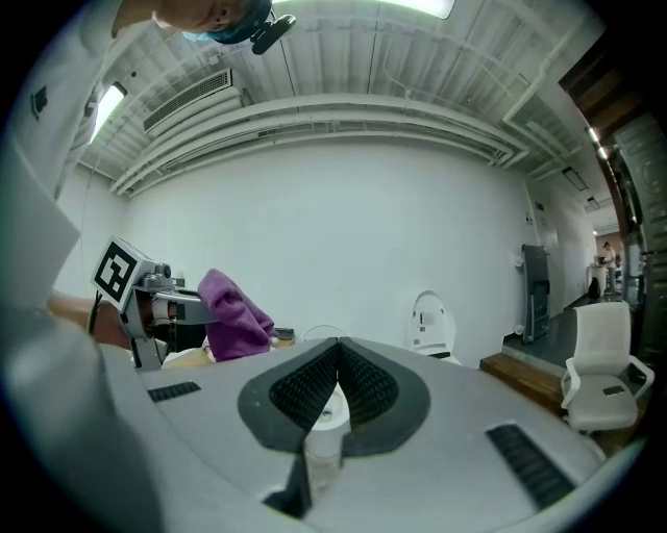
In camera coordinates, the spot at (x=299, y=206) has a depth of 1387 mm.
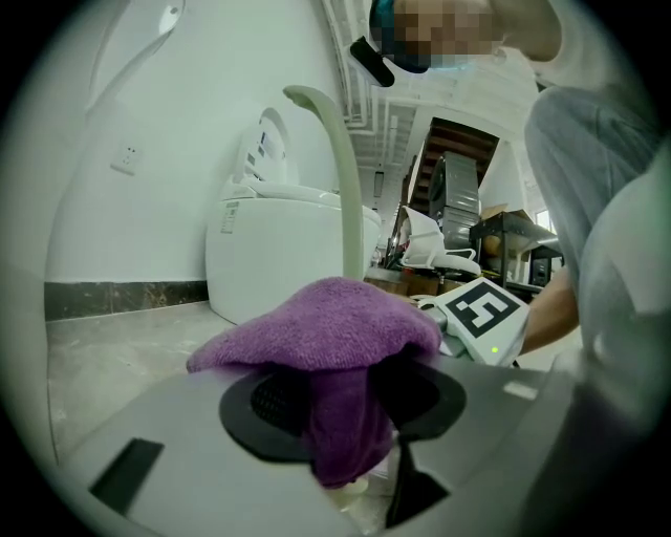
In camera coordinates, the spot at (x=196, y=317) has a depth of 436 mm.
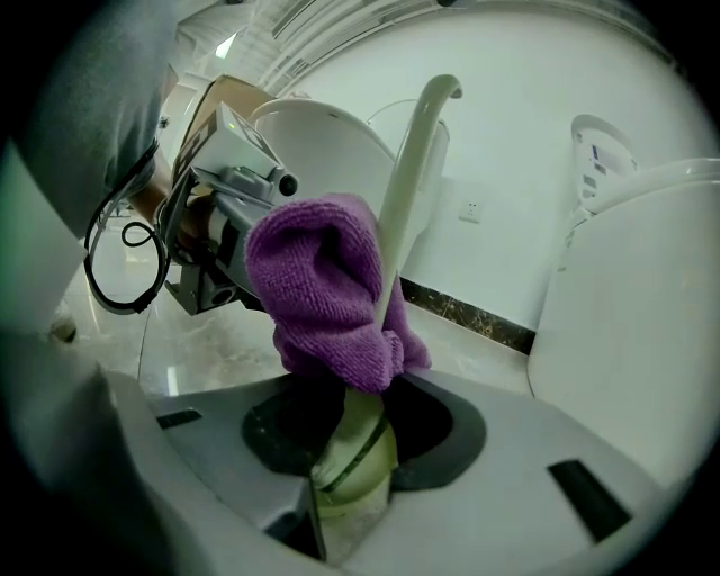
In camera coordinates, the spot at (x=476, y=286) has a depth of 602 mm.
